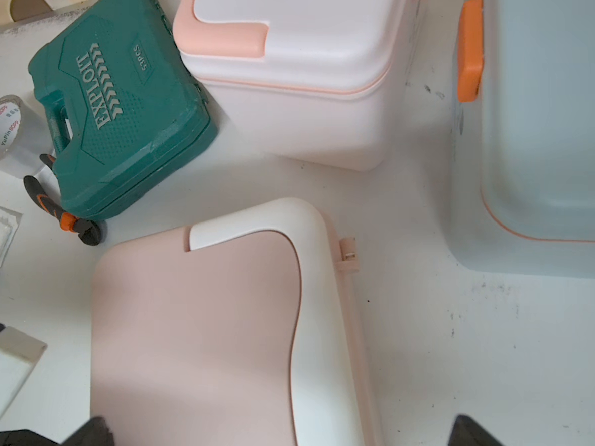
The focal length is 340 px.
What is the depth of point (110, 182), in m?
0.370
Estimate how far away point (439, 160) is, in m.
0.316
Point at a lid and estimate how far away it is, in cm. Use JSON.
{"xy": [284, 18], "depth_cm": 21.3}
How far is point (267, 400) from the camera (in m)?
0.175
